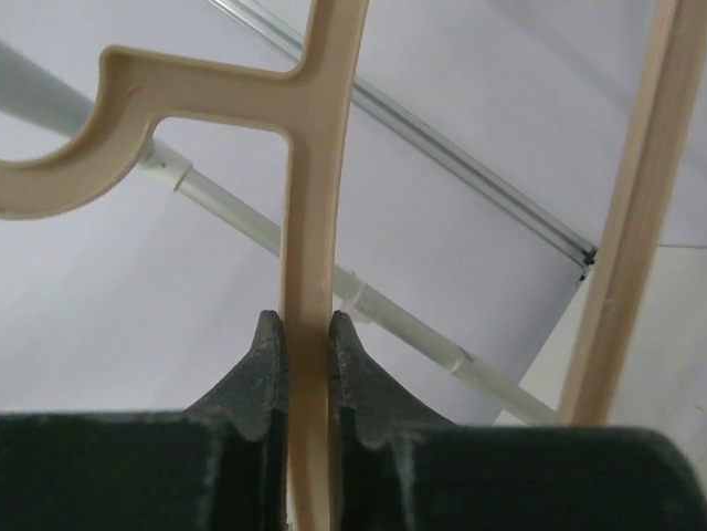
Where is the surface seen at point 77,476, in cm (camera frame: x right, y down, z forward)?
(-1.8, 1.4, 3.0)

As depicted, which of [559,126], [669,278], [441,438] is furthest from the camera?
[669,278]

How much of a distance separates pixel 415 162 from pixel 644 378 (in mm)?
412

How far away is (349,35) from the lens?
0.371 feet

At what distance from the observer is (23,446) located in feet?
0.101

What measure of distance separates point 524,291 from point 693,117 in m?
0.425

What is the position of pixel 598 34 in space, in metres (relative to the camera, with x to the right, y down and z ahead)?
(0.187, -0.177, 0.376)

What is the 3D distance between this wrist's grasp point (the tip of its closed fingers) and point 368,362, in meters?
0.051

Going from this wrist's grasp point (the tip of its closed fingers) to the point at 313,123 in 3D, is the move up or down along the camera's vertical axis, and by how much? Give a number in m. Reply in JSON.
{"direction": "up", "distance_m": 0.052}

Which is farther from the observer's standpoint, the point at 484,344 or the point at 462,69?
the point at 484,344

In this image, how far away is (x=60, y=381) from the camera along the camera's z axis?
0.665 meters

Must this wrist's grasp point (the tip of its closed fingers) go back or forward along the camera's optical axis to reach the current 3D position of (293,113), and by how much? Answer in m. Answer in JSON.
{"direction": "back", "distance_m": 0.033}

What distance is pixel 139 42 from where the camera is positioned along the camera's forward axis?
0.649 m

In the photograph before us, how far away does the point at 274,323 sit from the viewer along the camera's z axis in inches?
4.83

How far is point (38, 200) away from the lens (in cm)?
12.0

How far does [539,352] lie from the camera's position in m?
0.725

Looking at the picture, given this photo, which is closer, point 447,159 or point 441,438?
point 441,438

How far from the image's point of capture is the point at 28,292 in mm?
647

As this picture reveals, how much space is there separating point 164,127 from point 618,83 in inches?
21.95

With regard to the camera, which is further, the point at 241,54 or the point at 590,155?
the point at 241,54

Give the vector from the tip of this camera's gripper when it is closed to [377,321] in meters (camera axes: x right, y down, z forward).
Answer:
(0.030, 0.025, 0.209)

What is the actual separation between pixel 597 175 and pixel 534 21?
0.781 ft

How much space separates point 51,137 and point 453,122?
56.4 cm

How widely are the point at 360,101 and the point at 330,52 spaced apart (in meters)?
0.619

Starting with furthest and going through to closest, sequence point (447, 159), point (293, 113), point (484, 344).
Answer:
point (484, 344) > point (447, 159) > point (293, 113)

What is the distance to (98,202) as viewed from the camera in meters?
0.656

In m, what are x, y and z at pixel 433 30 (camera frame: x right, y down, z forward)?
(0.082, -0.242, 0.496)
